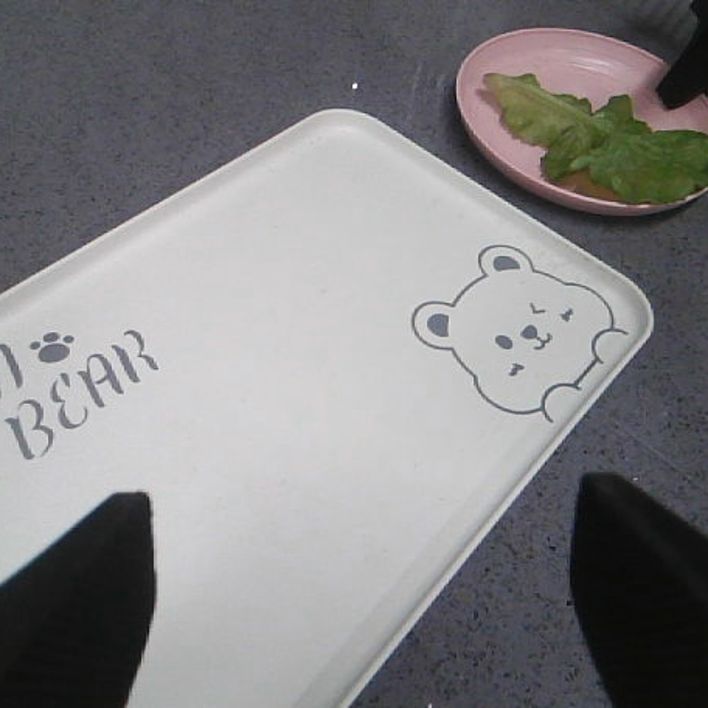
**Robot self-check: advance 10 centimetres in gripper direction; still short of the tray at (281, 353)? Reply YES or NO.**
YES

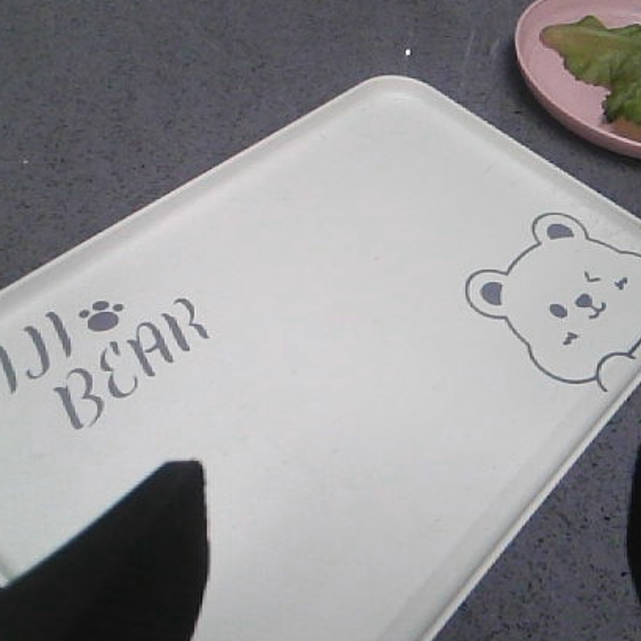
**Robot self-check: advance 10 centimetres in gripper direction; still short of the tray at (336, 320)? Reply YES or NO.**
YES

